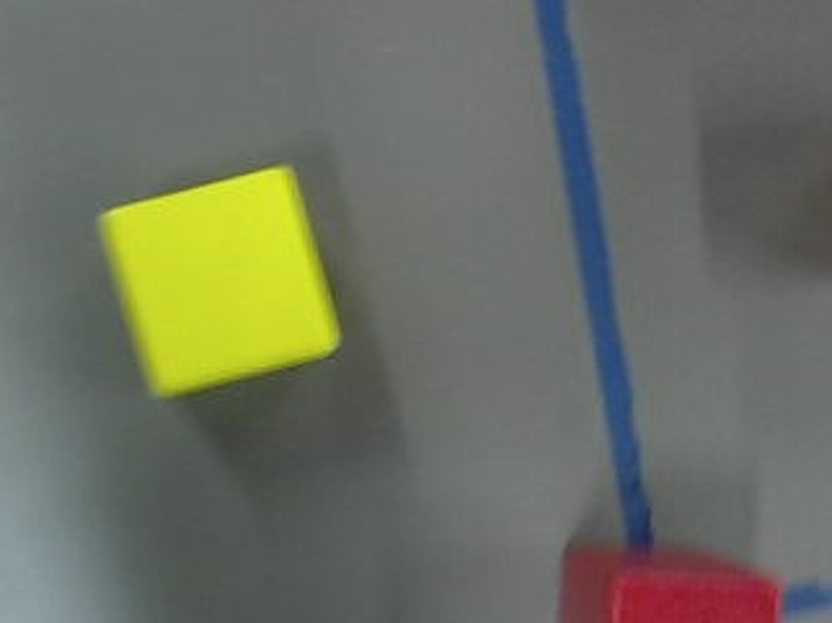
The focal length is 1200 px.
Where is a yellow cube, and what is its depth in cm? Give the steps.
Position in the image: (218, 272)
Edges: (123, 307), (316, 257)
Size in the image = √((316 - 123)² + (307 - 257)²) = 199 px
Physical size ≈ 5.1 cm
Depth = focal length × physical size / size in the image = 1200 × 5.1 / 199 = 30.8 cm
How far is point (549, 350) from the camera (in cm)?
36.7
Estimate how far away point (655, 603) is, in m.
0.329
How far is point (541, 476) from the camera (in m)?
0.373
